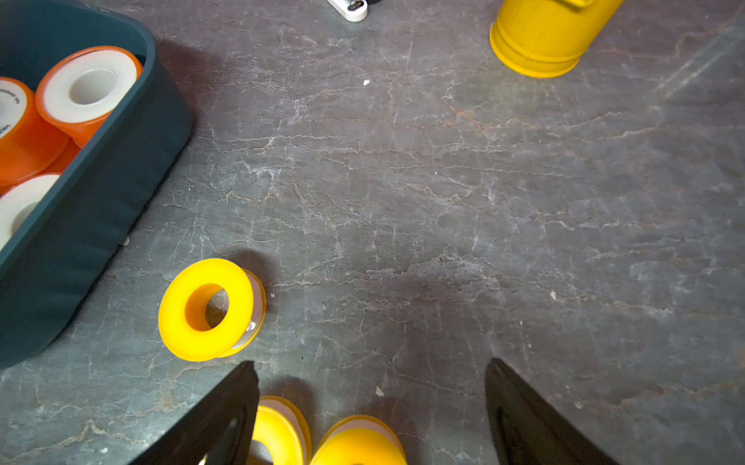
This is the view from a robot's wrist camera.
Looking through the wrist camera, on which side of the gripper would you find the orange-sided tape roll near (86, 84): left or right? left
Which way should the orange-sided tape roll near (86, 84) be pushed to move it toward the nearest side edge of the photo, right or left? left
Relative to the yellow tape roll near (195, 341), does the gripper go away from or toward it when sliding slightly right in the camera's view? away from
